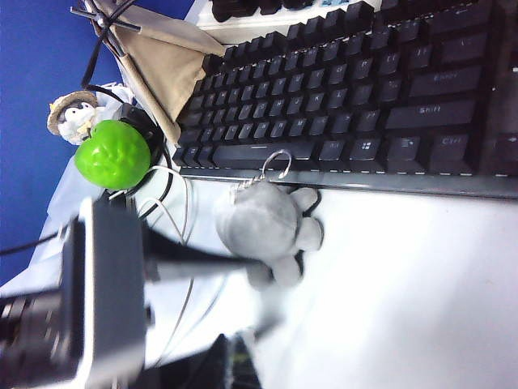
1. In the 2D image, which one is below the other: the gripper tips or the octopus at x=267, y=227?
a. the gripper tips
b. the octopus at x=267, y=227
a. the gripper tips
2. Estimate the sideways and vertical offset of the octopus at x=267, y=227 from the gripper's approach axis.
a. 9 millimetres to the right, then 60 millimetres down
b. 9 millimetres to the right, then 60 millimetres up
a. 9 millimetres to the right, then 60 millimetres down
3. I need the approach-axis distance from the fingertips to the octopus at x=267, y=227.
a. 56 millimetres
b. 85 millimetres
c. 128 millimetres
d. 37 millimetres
c. 128 millimetres
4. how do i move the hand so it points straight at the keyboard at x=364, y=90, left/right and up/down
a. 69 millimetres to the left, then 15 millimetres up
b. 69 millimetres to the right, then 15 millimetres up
b. 69 millimetres to the right, then 15 millimetres up
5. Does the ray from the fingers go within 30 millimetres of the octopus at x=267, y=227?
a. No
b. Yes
a. No
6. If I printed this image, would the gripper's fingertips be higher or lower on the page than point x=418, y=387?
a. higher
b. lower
a. higher
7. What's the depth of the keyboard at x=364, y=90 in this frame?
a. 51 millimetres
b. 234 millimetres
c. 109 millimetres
b. 234 millimetres
